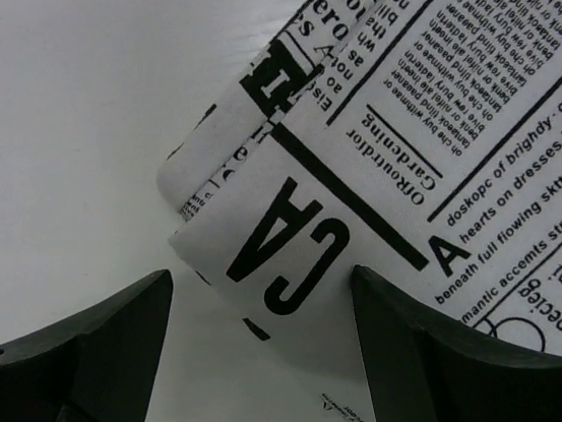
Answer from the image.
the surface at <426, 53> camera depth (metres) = 0.13
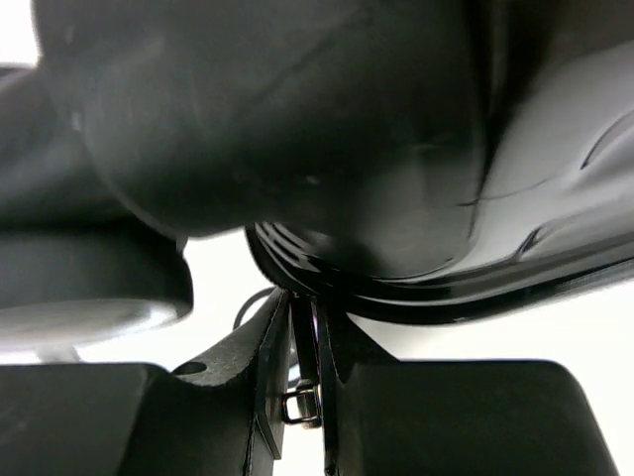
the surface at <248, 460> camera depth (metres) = 0.07
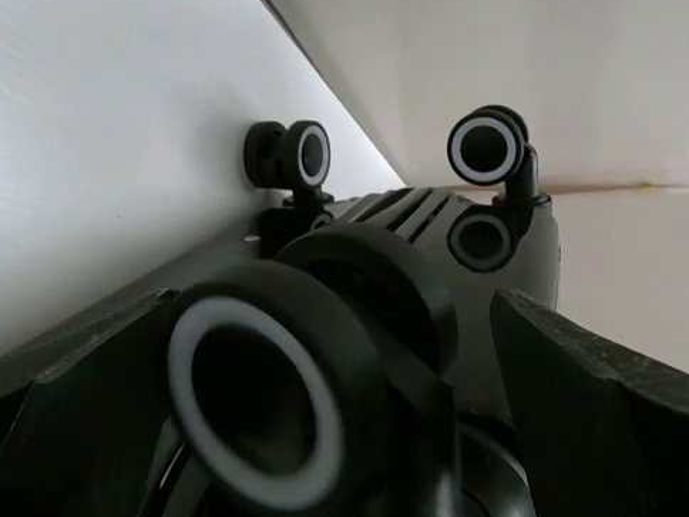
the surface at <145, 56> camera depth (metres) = 0.31
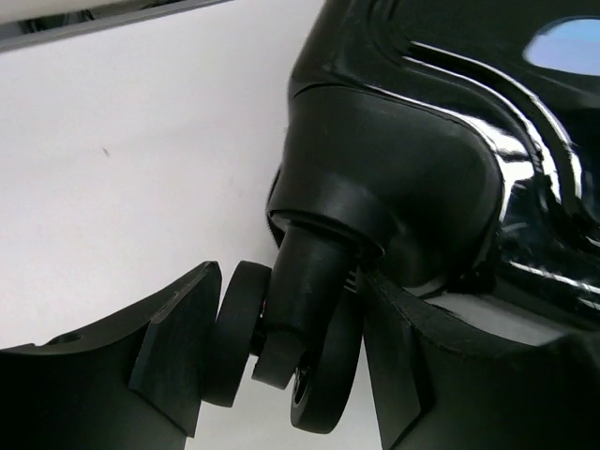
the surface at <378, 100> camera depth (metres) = 0.12
